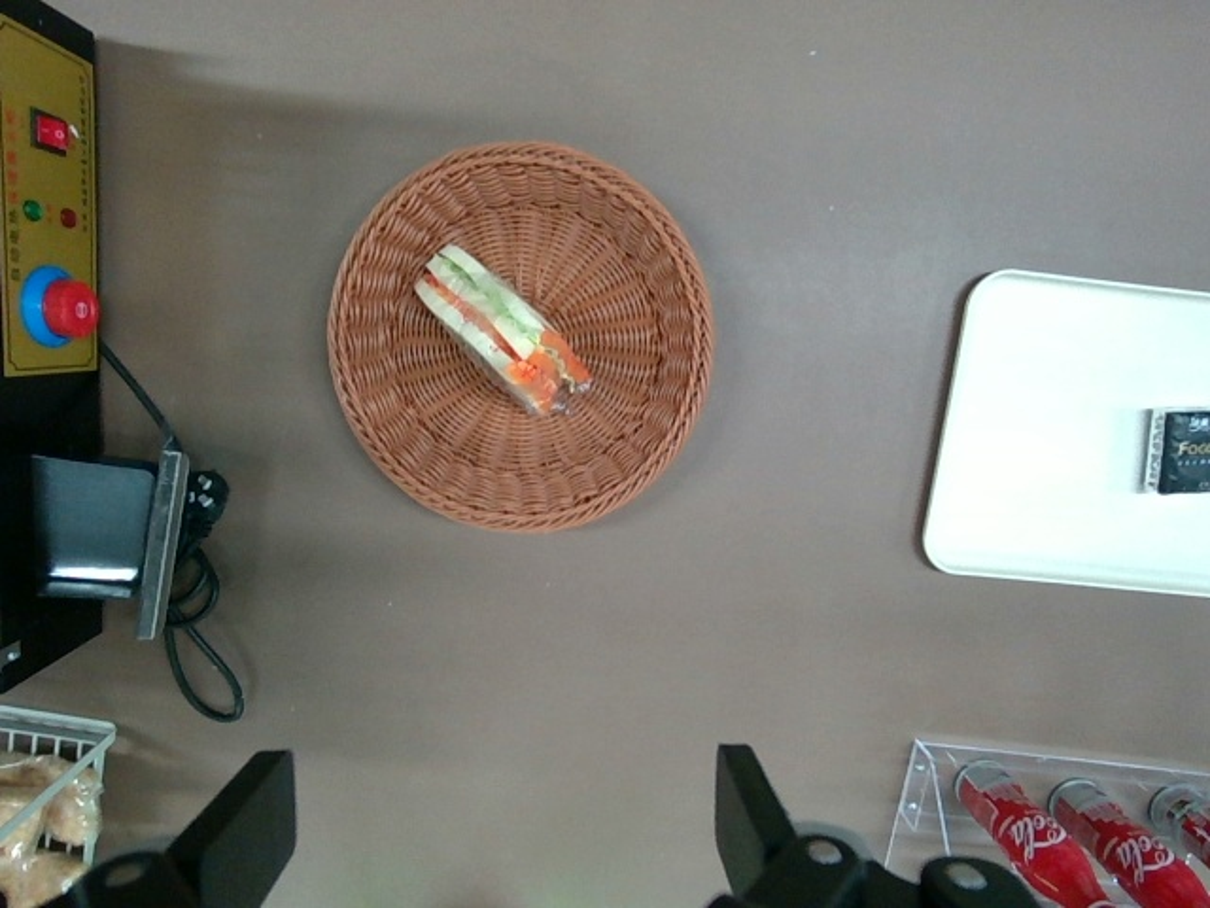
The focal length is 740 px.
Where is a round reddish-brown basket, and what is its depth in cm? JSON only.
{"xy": [407, 447], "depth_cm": 59.1}
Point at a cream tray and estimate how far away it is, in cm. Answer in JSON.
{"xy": [1057, 454], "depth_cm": 64.2}
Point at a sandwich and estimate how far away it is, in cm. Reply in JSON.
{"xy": [503, 333], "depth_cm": 49.0}
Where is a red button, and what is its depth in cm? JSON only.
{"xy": [72, 309], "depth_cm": 52.8}
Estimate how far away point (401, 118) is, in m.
0.580
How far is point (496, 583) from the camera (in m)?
0.648
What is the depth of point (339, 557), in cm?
64.0
